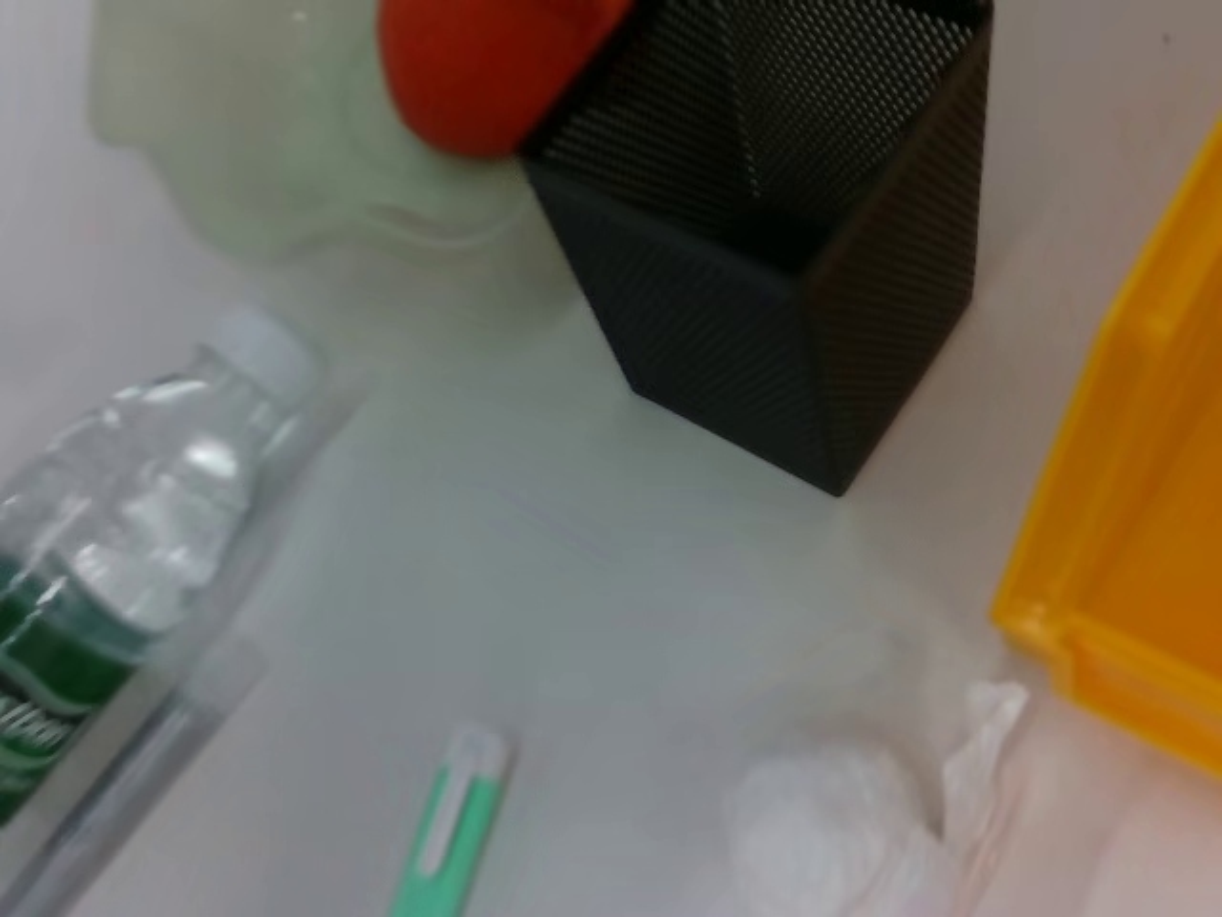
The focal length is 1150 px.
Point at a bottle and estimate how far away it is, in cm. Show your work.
Pixel: (121, 520)
Opposite edges: (23, 472), (186, 614)
Size in the image = √((186 − 23)² + (614 − 472)²) = 216 px
Real size ≈ 5.9 cm
Depth = focal length × real size ÷ size in the image = 1150 × 5.9 ÷ 216 = 31.4 cm
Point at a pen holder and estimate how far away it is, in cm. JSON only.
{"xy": [753, 172], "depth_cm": 32.6}
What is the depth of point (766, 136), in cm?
30.9
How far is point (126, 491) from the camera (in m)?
0.31
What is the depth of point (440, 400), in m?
0.35
